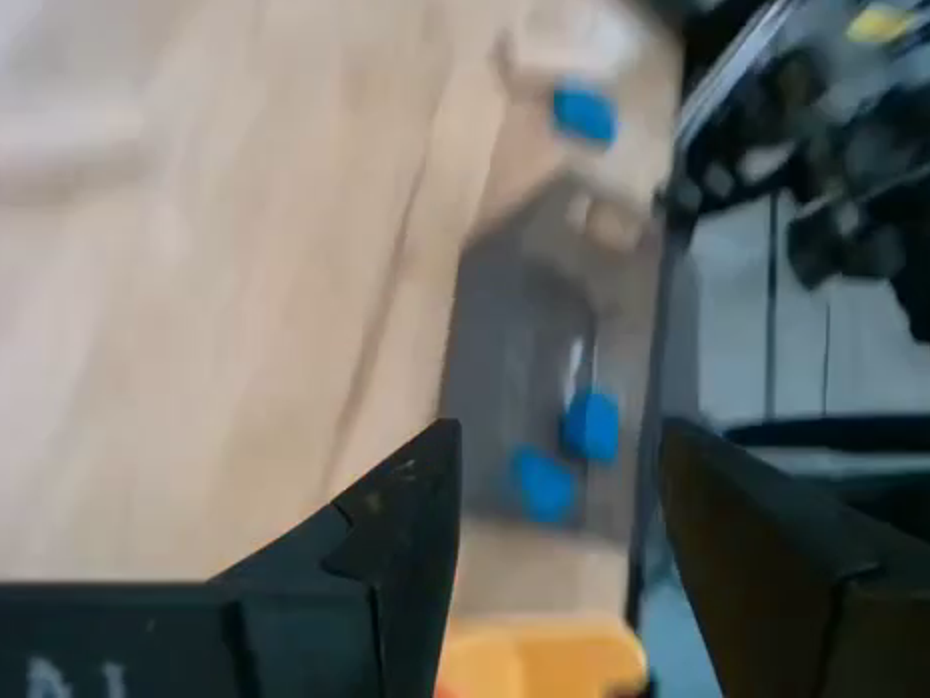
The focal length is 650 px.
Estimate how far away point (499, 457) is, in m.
0.382
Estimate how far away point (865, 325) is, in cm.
317.3
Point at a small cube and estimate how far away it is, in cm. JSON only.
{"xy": [591, 425], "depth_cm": 40.3}
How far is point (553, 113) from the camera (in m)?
0.486
